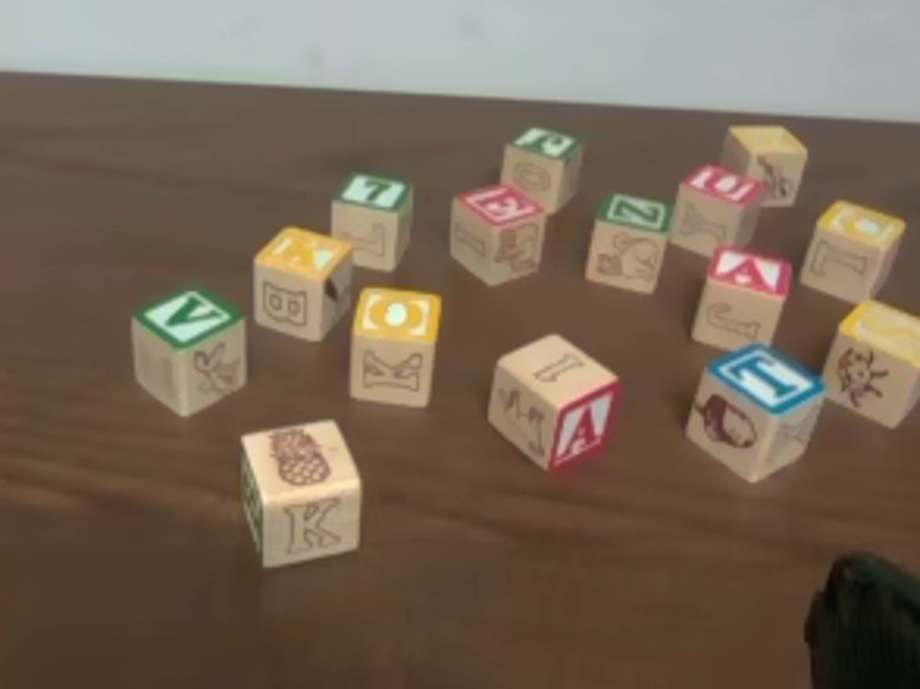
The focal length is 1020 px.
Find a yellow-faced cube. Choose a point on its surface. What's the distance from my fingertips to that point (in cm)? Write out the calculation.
Where the fingertips would meet: pixel (304, 616), depth ~ 9.5 cm
Yellow-faced cube: pixel (392, 349), depth ~ 35.9 cm
Ahead = object depth - fingertip depth = 35.9 - 9.5 = 26.4 cm
Right of the fingertips ~ 2.8 cm
Down from the fingertips ~ -0.1 cm
Straight-line distance = sqrt(ahead**2 + right**2 + down**2) = sqrt(26.4**2 + 2.8**2 + (-0.1)**2) = 26.5 cm
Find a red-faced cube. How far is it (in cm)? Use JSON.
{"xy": [749, 283], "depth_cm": 39.1}
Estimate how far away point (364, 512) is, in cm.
32.8
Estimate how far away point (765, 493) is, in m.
0.339
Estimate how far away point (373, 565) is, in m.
0.309
